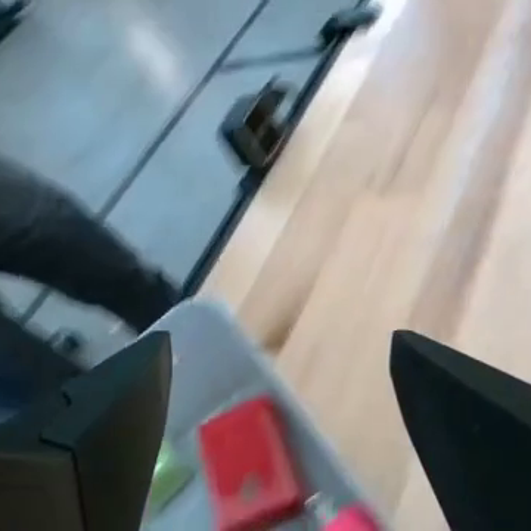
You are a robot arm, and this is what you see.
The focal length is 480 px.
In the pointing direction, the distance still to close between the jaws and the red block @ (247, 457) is 0.09 m.
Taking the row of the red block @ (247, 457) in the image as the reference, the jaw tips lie above it.
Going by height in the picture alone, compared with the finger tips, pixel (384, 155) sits higher.
